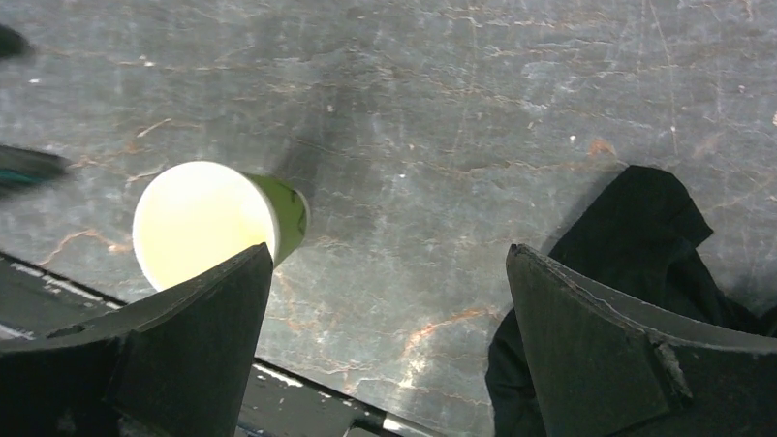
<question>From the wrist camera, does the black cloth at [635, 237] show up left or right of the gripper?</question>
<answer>right</answer>
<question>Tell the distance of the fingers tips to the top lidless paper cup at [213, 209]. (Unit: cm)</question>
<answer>16.4</answer>
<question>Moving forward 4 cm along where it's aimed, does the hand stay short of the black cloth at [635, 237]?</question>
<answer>yes</answer>
